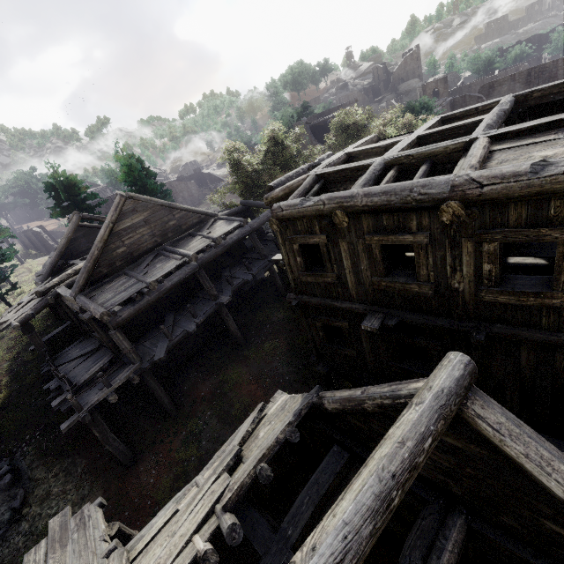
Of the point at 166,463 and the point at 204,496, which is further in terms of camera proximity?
the point at 166,463

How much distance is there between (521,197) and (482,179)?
0.60m

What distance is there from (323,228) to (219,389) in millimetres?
10444

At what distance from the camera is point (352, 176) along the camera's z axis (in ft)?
26.6

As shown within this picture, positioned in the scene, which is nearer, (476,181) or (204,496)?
(476,181)

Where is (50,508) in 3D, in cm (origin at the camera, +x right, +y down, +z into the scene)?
(-920, 899, 1122)

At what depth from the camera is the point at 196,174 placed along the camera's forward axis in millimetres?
68375

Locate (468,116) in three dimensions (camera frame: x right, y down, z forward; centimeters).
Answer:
(618, -548, 935)

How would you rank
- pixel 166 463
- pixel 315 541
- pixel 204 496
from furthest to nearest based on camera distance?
pixel 166 463, pixel 204 496, pixel 315 541

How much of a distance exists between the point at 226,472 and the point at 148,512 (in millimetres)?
7225

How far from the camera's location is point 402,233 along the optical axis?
18.8 feet

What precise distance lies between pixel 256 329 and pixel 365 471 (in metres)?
13.8

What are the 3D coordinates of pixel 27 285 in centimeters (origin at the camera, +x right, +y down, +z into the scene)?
(-2848, 44, 3159)

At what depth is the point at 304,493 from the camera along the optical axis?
18.2 ft

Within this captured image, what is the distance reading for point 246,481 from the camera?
197 inches

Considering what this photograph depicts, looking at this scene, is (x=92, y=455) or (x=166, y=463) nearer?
(x=166, y=463)

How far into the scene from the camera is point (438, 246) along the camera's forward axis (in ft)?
17.9

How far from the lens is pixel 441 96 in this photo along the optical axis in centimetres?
7238

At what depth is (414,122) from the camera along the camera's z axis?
19.4 m

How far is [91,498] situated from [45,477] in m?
2.97

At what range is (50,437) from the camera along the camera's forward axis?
533 inches

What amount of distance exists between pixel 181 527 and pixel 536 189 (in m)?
7.97

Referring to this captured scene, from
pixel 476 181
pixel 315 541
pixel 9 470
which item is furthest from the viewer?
pixel 9 470
